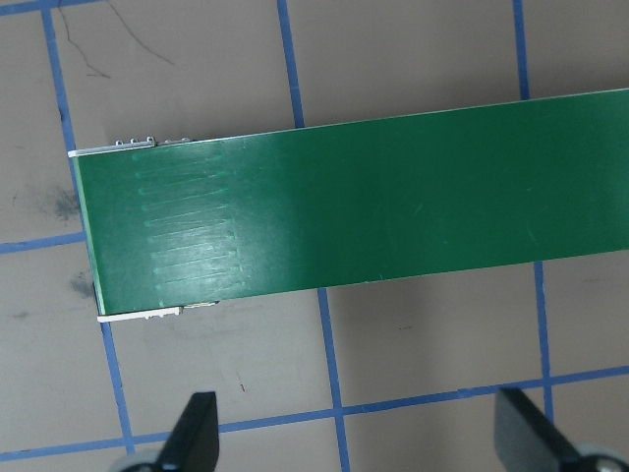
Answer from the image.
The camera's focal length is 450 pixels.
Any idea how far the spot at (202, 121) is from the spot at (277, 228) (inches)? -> I'd say 6.0 in.
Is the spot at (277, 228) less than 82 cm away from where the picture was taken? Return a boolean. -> true
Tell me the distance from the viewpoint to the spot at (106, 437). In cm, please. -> About 51.5 cm.
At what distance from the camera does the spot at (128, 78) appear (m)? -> About 0.474 m.
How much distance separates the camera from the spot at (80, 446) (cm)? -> It's roughly 51.5 cm from the lens.
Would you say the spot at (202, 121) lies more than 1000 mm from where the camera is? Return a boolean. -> false
